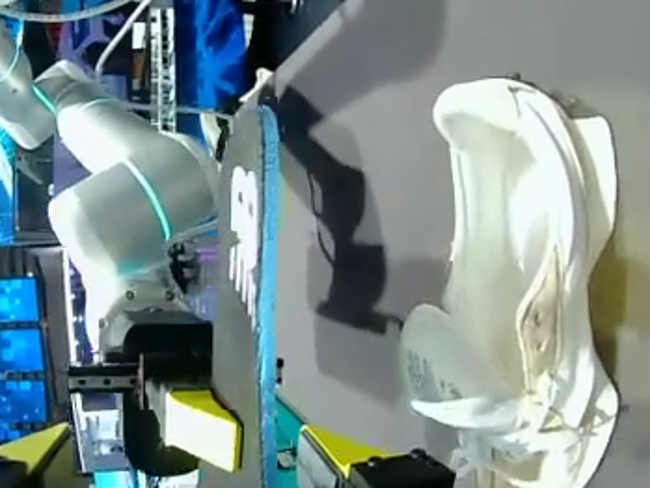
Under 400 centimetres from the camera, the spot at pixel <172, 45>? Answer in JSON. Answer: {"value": true}
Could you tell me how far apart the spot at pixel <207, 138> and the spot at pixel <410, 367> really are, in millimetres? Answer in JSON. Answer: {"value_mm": 1771}
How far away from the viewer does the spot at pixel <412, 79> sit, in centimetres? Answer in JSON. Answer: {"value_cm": 37.3}
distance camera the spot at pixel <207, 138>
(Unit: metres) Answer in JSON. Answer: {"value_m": 1.754}
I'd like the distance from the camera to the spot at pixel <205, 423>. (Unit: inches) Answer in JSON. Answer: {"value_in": 5.3}
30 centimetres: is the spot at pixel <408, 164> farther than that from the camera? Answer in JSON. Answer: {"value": true}
